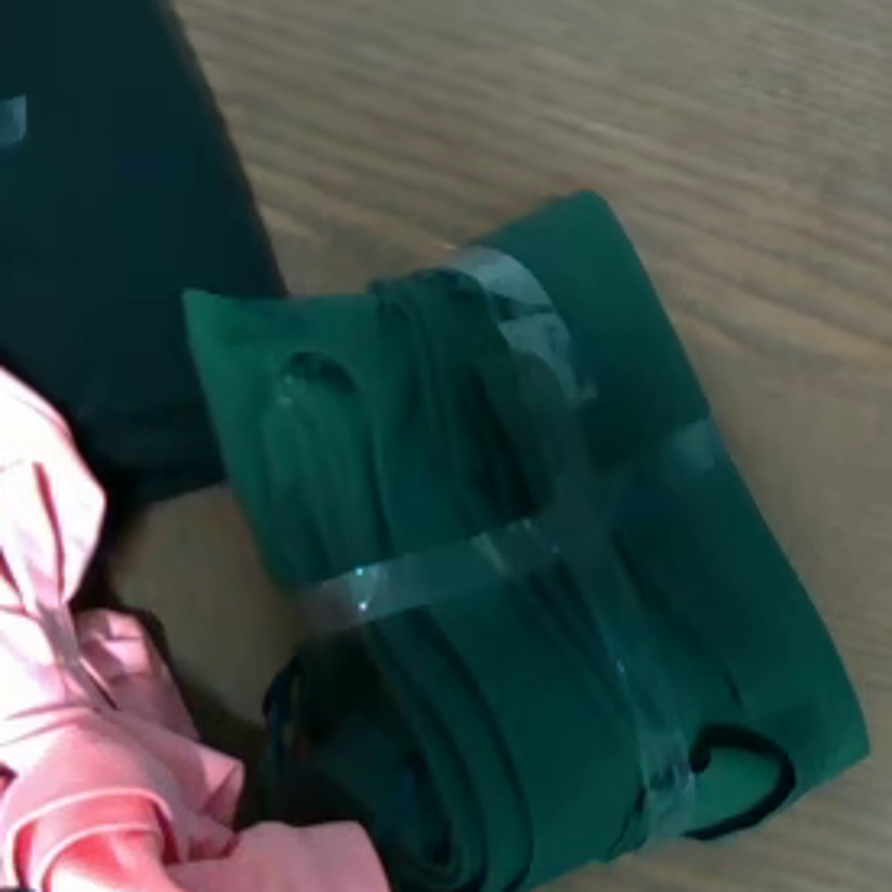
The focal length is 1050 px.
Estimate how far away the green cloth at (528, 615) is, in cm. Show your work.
Physical size ≈ 14.5 cm
Edge pixels: (440, 274), (591, 859)
Apparent size = √((591 - 440)² + (859 - 274)²) = 604 px
Depth = focal length · physical size / apparent size = 1050 · 14.5 / 604 = 25.2 cm
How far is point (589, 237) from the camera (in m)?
0.292
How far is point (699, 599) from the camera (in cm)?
26.1
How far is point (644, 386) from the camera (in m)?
0.278
